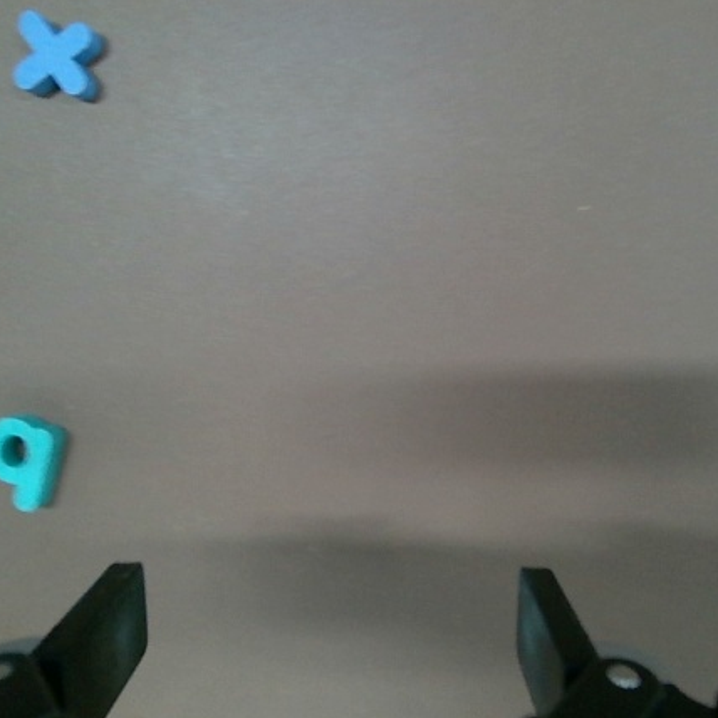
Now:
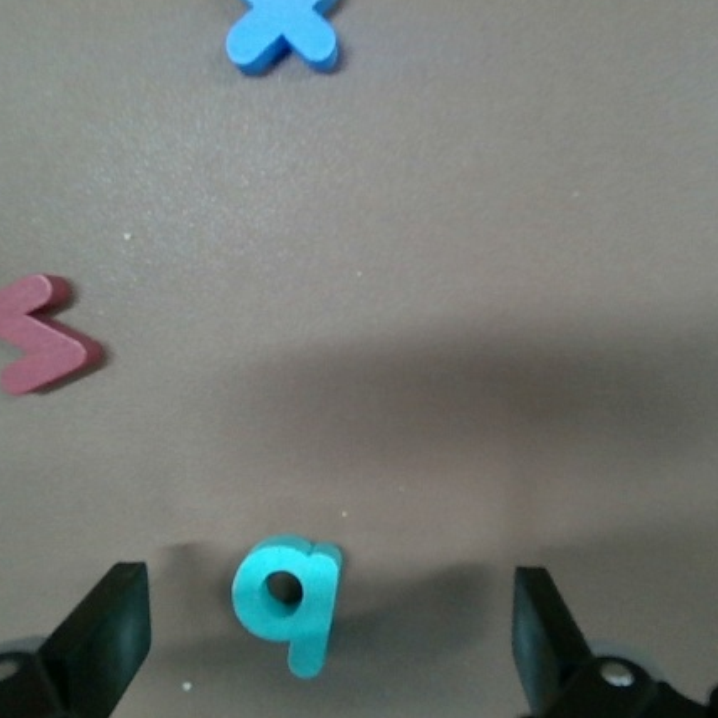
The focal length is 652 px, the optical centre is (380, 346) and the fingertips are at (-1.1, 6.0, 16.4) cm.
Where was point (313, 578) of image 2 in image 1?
[35, 443]
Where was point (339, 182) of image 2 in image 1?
[90, 177]
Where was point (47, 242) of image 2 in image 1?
out of view
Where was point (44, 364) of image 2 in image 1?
out of view
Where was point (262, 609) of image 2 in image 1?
[0, 459]
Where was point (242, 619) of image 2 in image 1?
out of view
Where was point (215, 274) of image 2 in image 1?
[6, 228]
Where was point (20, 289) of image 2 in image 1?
out of view
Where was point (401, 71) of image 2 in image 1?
[141, 106]
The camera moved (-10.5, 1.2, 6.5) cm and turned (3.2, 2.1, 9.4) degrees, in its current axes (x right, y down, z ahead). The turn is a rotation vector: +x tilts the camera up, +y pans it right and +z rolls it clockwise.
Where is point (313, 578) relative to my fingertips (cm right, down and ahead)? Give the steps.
In image 1: (35, 443)
Lens distortion: small
Corrected for the turn = (35, 443) rotated by (-3.2, -2.1, -9.4) degrees = (24, 542)
Shift in x = 24 - 313 = -289 px
Pixels from centre = 24 - 380 = -356 px
Depth = (focal length * move right - pixels from centre * move ahead) / shift = (652 * (-10.5) - (-356) * 6.5) / (-289) = (-6846 - (-2314)) / (-289) = -4532 / (-289) = 15.7 cm
Right of the camera = (x - centre x) * depth / focal length = (313 - 380) * 15.7 / 652 = -1.6 cm
Down from the camera = (y - centre y) * depth / focal length = (578 - 346) * 15.7 / 652 = 5.6 cm
From the fingertips = (right, down, depth) - fingertips = (-1.6, 5.6, 15.7) - (-1.1, 6.0, 16.4) = (-0.5, -0.4, -0.7) cm
Between the fingers? yes
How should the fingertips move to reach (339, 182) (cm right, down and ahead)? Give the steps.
In image 1: (90, 177)
Lens distortion: small
Corrected for the turn = (90, 177) rotated by (-3.2, -2.1, -9.4) degrees = (43, 264)
Shift in x = 43 - 339 = -296 px
Pixels from centre = 43 - 380 = -337 px
Depth = (focal length * move right - pixels from centre * move ahead) / shift = (652 * (-10.5) - (-337) * 6.5) / (-296) = (-6846 - (-2190.5)) / (-296) = -4655.5 / (-296) = 15.7 cm
Right of the camera = (x - centre x) * depth / focal length = (339 - 380) * 15.7 / 652 = -1.0 cm
Down from the camera = (y - centre y) * depth / focal length = (182 - 346) * 15.7 / 652 = -3.9 cm
From the fingertips = (right, down, depth) - fingertips = (-1.0, -3.9, 15.7) - (-1.1, 6.0, 16.4) = (0.1, -9.9, -0.7) cm
Between the fingers? no
